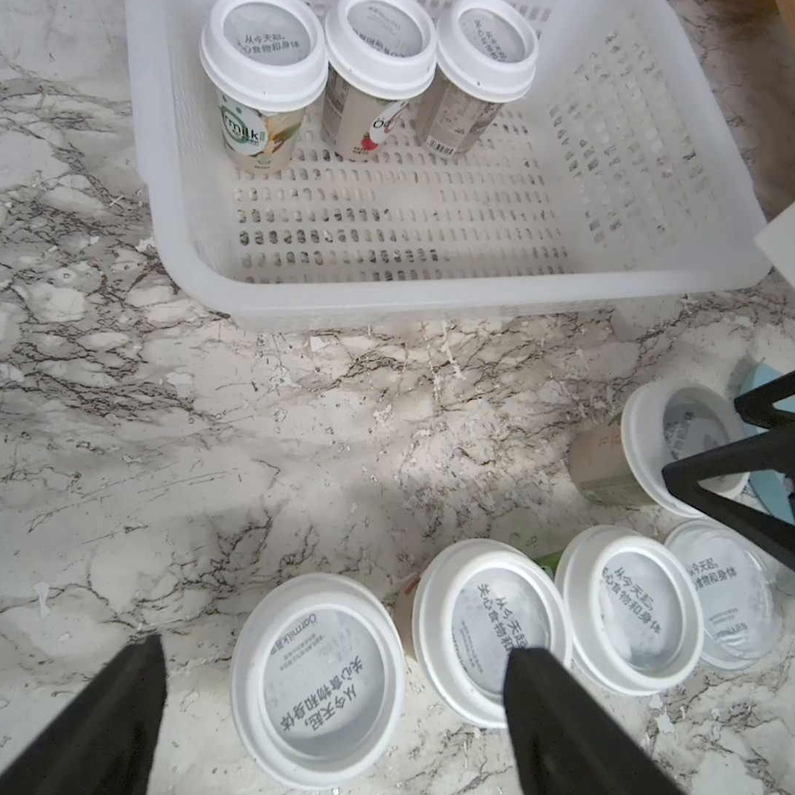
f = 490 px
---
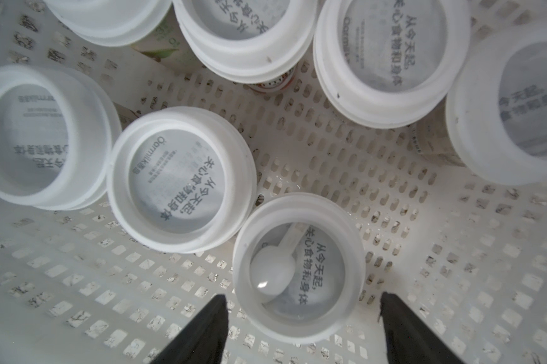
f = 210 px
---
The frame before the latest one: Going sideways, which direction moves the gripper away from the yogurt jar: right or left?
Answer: right
